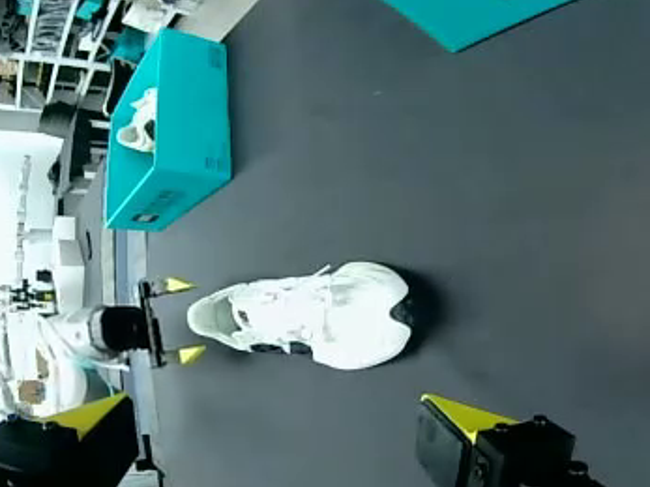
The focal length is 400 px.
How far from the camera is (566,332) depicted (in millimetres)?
263

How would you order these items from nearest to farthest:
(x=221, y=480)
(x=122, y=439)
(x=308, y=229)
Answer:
(x=122, y=439) → (x=308, y=229) → (x=221, y=480)

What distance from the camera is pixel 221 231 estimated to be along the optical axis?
65.9 centimetres

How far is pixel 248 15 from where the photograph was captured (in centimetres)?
64.1

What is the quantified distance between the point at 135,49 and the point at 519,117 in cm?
414.1

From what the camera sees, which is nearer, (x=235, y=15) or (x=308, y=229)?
(x=308, y=229)

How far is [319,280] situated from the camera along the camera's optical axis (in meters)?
0.356

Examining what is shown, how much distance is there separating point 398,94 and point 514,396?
1.034 ft

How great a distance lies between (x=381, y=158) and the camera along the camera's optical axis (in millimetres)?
413

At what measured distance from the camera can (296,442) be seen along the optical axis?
0.488 metres

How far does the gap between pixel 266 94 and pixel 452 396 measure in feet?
1.608

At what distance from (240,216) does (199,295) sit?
203 mm

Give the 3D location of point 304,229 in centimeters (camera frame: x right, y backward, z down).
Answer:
(-2.6, -49.9, -1.8)

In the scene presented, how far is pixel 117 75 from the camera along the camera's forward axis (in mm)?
1490

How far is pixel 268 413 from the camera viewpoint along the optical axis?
0.539m

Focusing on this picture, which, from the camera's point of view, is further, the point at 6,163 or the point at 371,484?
the point at 6,163

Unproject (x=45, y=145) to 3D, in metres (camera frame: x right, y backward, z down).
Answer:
(-3.505, -3.983, -1.312)

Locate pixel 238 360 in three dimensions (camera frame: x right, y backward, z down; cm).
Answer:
(-13.7, -60.3, 18.9)

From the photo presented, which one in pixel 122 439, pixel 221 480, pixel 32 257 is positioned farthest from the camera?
pixel 32 257

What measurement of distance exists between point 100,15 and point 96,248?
8.741ft

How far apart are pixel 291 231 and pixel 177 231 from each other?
404 millimetres

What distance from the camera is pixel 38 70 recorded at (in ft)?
11.165
